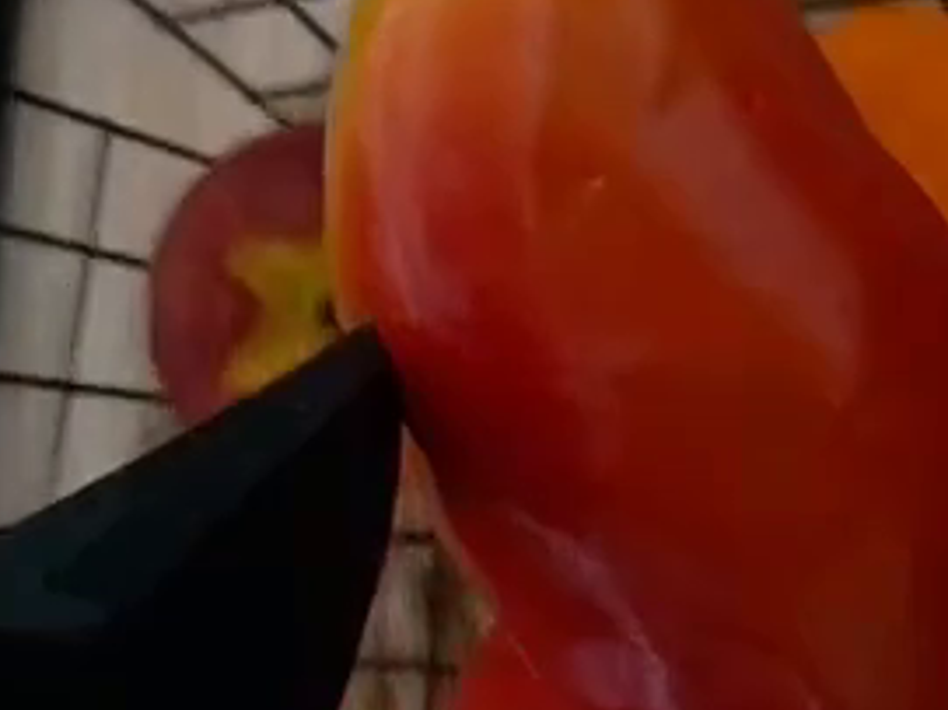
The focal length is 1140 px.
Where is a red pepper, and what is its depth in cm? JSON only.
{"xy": [683, 316], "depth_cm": 9.3}
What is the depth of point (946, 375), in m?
0.097
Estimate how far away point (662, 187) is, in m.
0.093
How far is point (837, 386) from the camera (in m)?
0.092
